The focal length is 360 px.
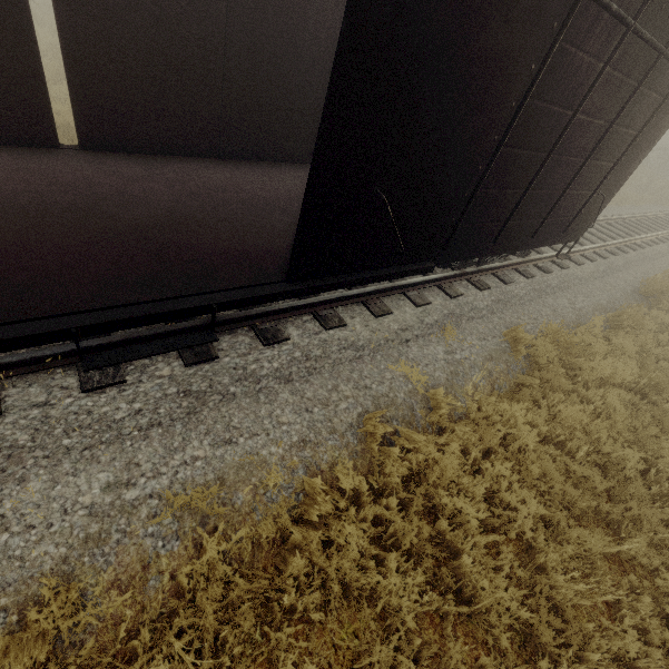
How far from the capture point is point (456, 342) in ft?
21.0

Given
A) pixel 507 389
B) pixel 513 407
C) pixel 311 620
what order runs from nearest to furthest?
pixel 311 620 → pixel 513 407 → pixel 507 389

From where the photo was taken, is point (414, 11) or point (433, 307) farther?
point (433, 307)

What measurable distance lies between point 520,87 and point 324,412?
417 centimetres

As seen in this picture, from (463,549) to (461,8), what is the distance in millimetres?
5042

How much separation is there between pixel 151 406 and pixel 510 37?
4972 mm

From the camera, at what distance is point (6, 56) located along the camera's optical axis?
3.86m

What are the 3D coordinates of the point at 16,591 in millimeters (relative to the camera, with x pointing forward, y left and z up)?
(2556, 2371, -1917)

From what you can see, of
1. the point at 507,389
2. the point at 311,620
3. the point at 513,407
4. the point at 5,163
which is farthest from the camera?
the point at 507,389

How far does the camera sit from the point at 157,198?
4347 mm

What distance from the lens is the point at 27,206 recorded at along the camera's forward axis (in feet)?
11.6

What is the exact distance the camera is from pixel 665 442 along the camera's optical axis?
18.9ft

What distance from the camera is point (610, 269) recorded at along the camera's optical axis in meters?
11.6

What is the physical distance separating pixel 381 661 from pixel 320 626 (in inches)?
24.1

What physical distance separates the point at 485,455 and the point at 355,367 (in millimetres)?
2350

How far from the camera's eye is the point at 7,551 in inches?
104

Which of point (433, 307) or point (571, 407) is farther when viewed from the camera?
point (433, 307)

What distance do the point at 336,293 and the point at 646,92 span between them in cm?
550

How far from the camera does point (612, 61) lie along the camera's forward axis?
4505mm

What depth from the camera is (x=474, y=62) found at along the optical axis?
3.27 meters

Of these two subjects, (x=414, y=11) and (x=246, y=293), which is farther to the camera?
(x=246, y=293)

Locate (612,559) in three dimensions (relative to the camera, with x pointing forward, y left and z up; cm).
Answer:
(467, -361, -293)

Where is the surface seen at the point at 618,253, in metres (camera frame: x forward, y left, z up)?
(12.76, -9.90, 2.82)
